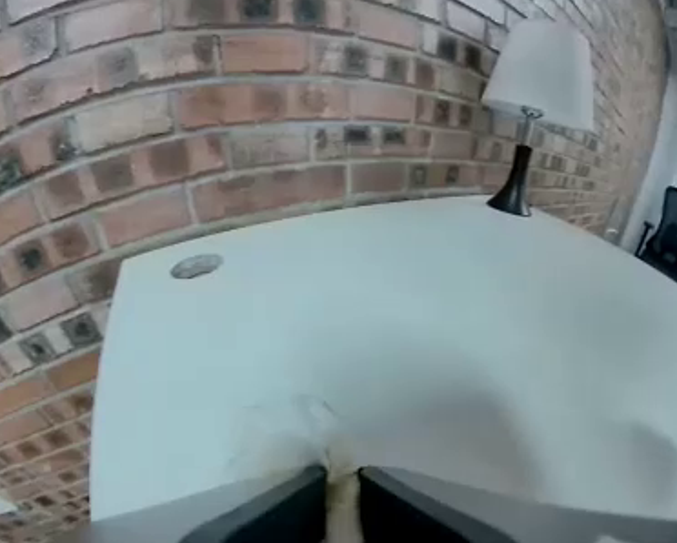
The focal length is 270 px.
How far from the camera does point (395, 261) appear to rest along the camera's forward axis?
300 mm

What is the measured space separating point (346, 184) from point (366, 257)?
0.200m

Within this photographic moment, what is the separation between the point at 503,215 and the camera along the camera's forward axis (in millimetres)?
496

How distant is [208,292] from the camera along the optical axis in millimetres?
242

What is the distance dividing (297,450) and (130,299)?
23.0 centimetres

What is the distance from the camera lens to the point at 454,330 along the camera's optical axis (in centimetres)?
20.1

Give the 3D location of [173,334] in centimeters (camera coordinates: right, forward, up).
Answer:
(-12.8, 19.0, -4.5)

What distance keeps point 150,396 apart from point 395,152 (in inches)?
19.34

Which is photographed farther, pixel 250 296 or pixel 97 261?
pixel 97 261

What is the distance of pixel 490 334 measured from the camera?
197 mm

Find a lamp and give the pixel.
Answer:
(537, 75)

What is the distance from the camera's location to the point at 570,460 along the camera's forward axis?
104 millimetres

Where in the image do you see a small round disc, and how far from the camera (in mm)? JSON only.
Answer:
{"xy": [193, 268], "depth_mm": 284}

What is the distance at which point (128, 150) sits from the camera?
10.93 inches

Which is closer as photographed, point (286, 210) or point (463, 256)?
point (463, 256)

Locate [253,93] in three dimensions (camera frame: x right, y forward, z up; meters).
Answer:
(-0.105, 0.330, 0.232)

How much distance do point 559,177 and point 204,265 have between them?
112.9 centimetres

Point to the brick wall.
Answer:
(199, 39)

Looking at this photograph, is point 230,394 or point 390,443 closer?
point 390,443

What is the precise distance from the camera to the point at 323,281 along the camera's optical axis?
0.848 feet
